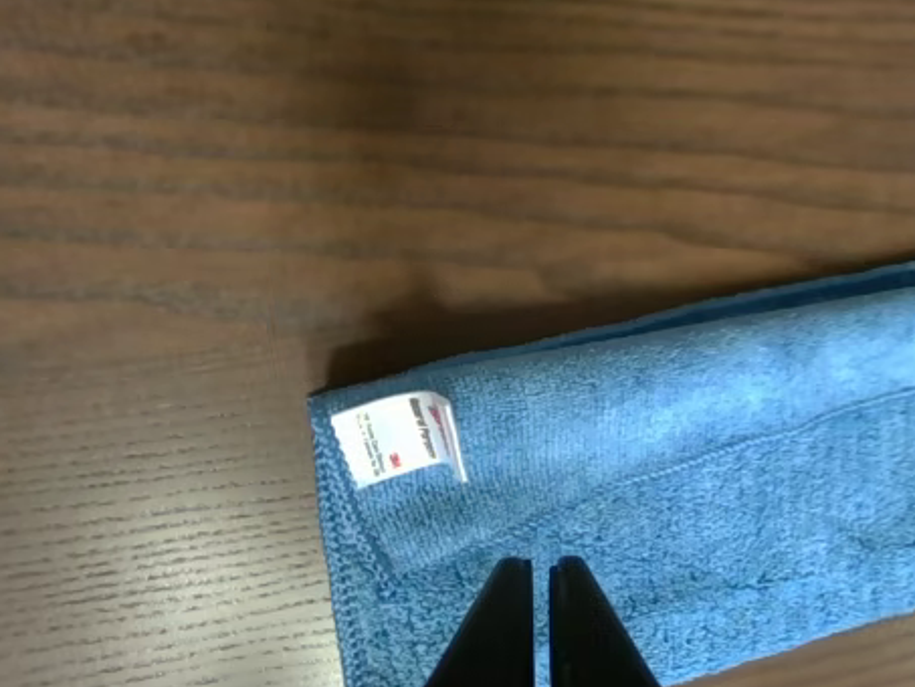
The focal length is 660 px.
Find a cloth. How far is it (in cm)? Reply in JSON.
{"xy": [804, 453], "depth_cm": 22.3}
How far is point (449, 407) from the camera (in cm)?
16.0
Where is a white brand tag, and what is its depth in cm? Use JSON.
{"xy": [396, 433], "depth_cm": 16.2}
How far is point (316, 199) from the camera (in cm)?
18.1
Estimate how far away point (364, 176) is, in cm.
18.4
